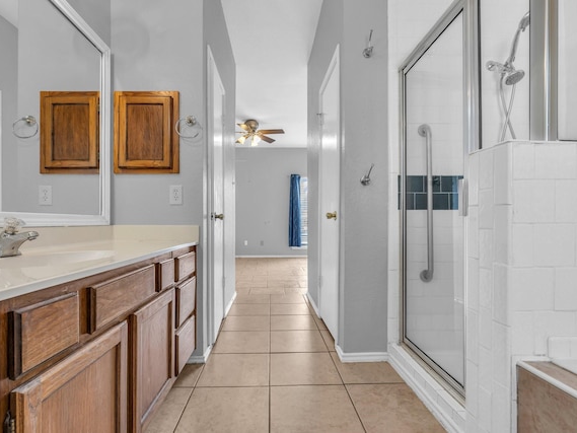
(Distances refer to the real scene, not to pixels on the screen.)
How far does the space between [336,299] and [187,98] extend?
161cm

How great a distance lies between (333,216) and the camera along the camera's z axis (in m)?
2.32

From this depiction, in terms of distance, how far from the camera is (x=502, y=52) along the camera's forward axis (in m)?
1.52

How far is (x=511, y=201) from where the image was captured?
3.06 feet

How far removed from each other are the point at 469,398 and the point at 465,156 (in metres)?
0.97

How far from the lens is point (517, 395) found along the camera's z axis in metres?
0.92

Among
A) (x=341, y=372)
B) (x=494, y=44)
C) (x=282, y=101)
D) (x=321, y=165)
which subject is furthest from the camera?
(x=282, y=101)

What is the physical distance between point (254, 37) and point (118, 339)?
3.06 m

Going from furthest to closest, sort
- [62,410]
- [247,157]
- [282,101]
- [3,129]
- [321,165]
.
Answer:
[247,157]
[282,101]
[321,165]
[3,129]
[62,410]

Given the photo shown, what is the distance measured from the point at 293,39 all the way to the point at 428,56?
179 cm

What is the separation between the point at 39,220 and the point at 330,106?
2024 mm

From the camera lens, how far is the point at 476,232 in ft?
3.52

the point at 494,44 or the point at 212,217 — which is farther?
the point at 212,217

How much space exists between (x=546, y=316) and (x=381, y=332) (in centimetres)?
119

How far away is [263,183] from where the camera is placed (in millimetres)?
7490

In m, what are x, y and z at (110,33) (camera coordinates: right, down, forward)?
(-1.06, -1.08, 1.87)

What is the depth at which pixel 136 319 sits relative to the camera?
3.64ft

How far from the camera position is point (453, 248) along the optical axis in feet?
5.83

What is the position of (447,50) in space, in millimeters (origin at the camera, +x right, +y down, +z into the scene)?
(830, -869, 1701)

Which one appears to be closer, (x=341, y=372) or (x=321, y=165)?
(x=341, y=372)

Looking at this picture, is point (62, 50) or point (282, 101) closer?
point (62, 50)

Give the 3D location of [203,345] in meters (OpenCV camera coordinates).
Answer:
(-0.53, 0.79, 1.97)

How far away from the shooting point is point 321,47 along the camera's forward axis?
283 cm
